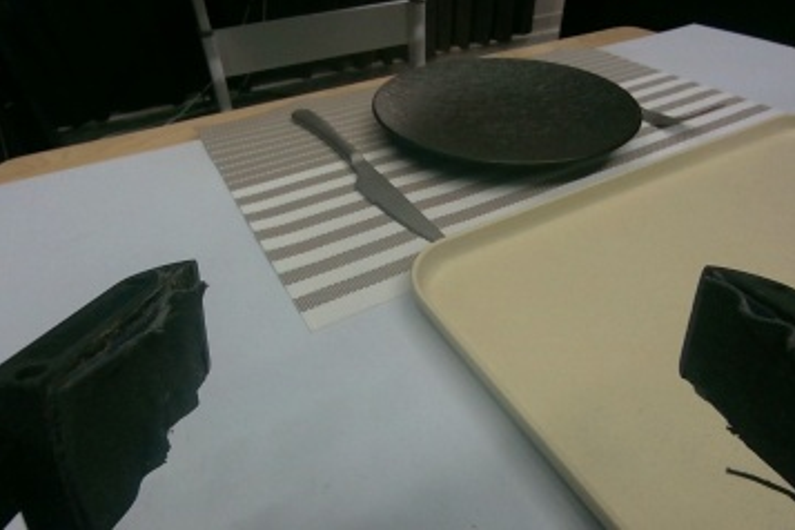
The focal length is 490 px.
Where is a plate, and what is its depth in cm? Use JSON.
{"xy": [504, 105], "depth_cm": 41.5}
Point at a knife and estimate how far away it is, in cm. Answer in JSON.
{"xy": [366, 174], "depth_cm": 34.4}
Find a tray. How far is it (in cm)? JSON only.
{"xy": [638, 286], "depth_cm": 24.9}
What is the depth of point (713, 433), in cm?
18.6
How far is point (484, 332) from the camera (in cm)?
22.7
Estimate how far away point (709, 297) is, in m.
0.077
